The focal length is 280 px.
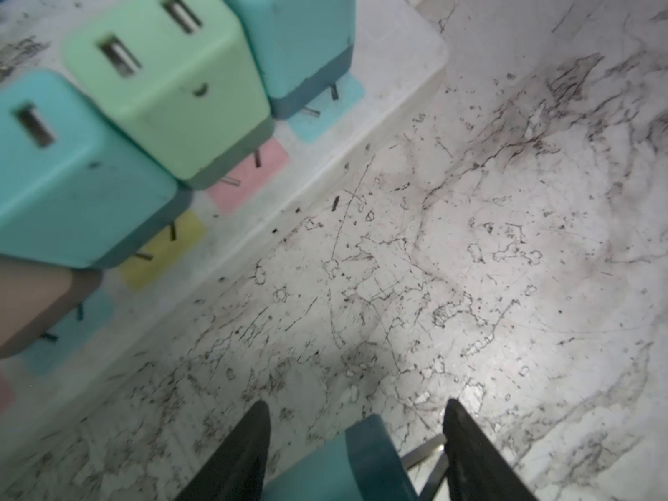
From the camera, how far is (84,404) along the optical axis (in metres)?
0.113

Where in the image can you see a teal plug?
[357, 464]

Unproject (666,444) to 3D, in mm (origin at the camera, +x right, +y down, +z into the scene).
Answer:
(151, 82, 116)

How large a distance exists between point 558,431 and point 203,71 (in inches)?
7.20

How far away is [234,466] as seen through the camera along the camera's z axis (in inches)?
2.45

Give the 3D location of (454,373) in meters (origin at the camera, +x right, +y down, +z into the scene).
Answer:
(0.055, 0.053, 0.123)

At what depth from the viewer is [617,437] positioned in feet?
0.385

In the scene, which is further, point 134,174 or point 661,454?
point 661,454

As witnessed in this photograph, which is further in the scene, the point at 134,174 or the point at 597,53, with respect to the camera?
the point at 597,53

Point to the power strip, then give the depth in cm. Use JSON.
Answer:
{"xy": [400, 66], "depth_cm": 11.6}

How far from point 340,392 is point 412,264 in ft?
0.209

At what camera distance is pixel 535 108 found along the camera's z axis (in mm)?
142

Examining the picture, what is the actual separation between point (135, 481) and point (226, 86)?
0.149 meters

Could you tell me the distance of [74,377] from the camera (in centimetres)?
10.1

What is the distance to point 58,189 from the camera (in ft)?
0.219

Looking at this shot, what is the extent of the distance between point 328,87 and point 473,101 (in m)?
0.081

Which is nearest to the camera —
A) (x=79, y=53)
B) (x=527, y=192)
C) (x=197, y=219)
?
(x=79, y=53)

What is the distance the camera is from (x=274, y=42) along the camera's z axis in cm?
8.0

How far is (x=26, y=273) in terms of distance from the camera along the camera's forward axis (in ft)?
0.290
